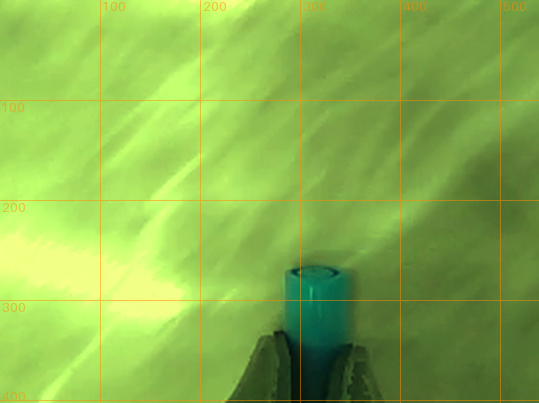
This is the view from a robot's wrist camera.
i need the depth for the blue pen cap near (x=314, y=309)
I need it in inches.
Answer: 5.4 inches
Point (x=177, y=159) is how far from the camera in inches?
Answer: 5.8 inches
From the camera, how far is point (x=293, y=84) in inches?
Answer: 5.6 inches
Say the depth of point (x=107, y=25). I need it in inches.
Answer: 5.6 inches
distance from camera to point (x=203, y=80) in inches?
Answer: 5.7 inches
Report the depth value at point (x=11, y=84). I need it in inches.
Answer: 5.7 inches
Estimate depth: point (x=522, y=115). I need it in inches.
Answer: 5.5 inches
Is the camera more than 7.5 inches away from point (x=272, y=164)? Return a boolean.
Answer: false
